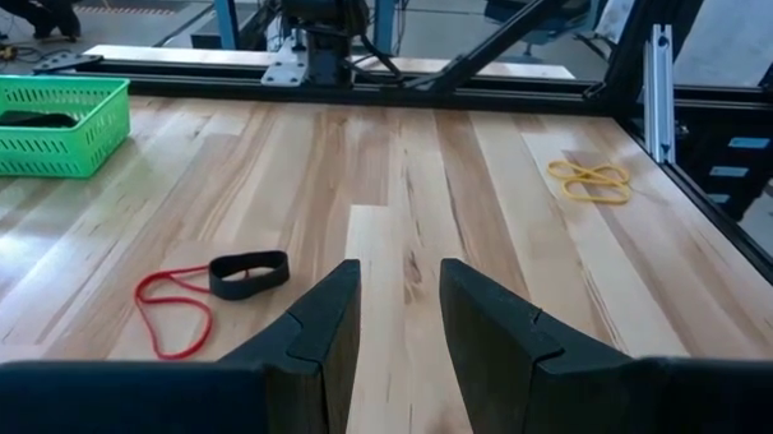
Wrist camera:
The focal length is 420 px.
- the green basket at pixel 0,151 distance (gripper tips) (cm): 41.4
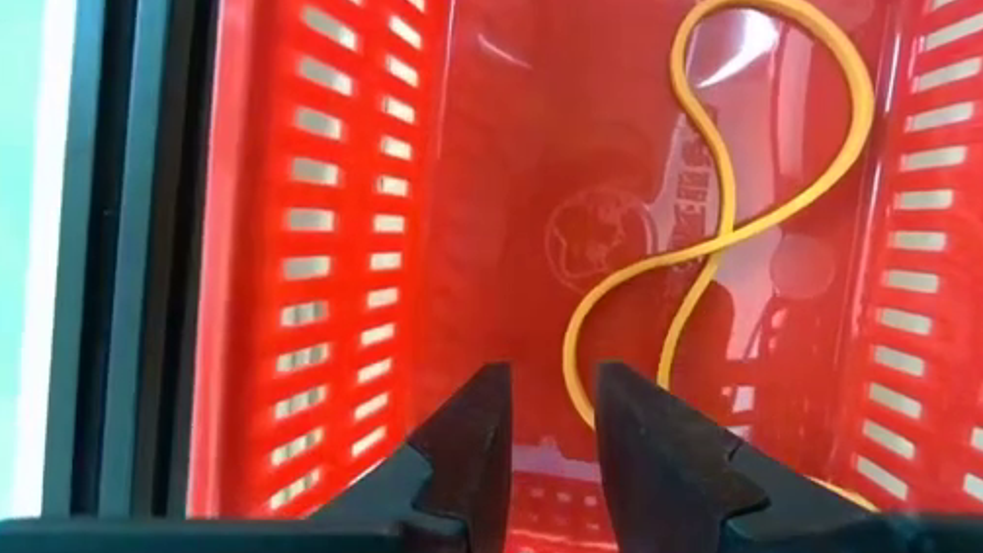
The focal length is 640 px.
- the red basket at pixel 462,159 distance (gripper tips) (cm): 5.2
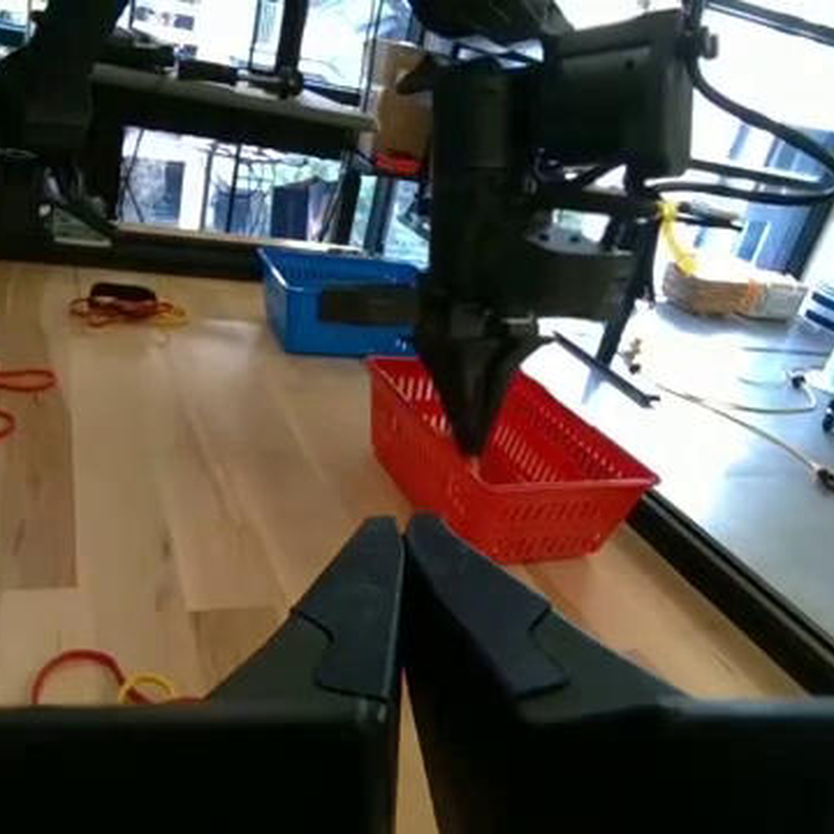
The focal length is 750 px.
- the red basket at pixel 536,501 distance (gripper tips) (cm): 26.9
